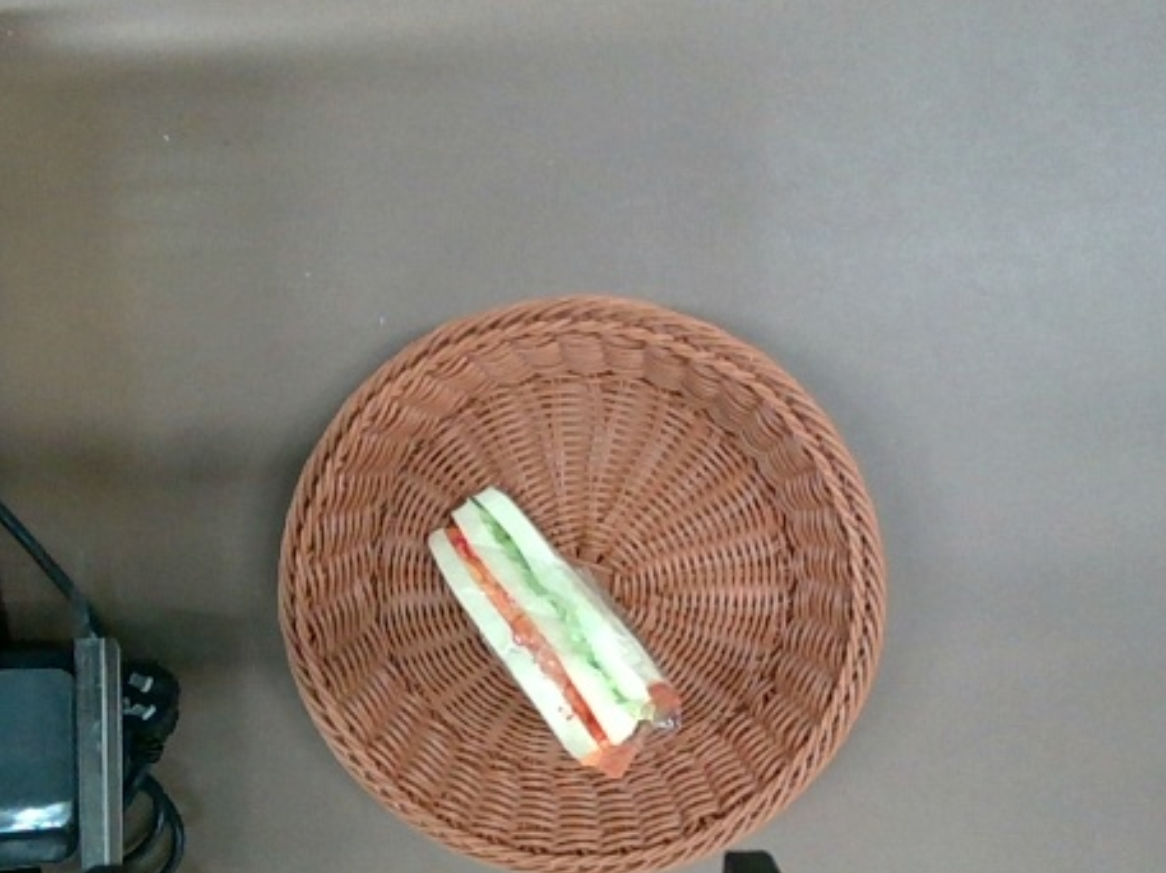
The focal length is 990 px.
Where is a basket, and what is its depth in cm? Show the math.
Pixel: (776, 440)
Edges: (279, 587), (886, 587)
Size in the image = 886 - 279 = 607 px
Physical size: about 29.3 cm
Depth = focal length * physical size / size in the image = 990 * 29.3 / 607 = 47.8 cm
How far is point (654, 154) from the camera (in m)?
0.485
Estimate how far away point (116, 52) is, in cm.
48.5
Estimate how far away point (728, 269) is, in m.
0.495
